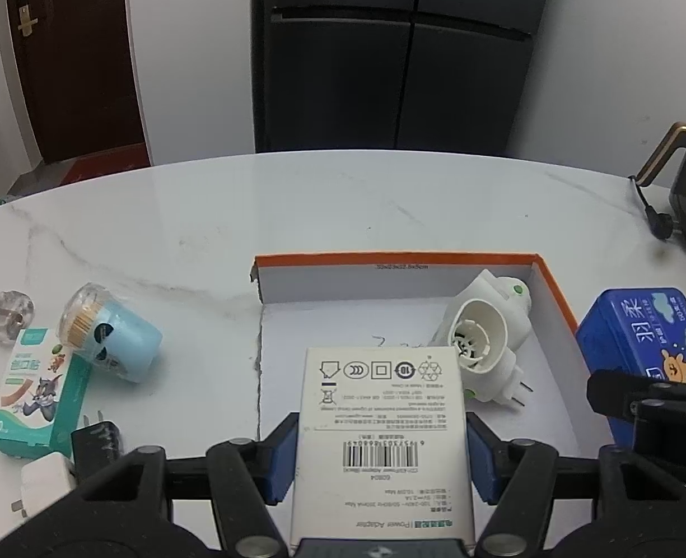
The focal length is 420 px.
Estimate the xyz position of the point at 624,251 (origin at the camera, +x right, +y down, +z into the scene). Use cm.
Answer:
(32.8, -4.2, 41.2)

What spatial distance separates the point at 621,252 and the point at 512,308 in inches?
10.12

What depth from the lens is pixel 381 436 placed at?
0.123 metres

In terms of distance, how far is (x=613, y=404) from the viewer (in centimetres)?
12.3

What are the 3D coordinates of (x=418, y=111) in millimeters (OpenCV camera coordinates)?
(223, -528, 1221)

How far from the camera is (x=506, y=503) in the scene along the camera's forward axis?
0.221 ft

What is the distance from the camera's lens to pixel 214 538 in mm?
199

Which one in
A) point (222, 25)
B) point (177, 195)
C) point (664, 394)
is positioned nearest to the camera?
point (664, 394)

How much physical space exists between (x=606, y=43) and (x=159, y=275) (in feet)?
3.755

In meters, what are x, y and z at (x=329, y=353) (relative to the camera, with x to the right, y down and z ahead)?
(-0.005, 0.026, 0.146)

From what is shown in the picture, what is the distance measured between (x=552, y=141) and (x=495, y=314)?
1142mm

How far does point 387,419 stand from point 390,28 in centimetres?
117.5

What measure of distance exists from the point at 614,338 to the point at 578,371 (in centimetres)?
13.4

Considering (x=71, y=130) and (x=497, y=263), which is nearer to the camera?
(x=497, y=263)

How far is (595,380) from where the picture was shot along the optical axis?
13.6cm

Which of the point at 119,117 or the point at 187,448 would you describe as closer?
the point at 187,448

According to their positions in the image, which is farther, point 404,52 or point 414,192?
point 404,52

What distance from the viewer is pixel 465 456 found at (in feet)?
0.379

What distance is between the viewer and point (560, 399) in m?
0.269

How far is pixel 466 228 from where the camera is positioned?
41.1cm

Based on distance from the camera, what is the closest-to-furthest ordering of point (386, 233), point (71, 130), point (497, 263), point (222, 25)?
point (497, 263) < point (386, 233) < point (222, 25) < point (71, 130)

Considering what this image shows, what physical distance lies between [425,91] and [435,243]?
0.964 meters

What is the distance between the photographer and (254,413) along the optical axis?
25.9 cm
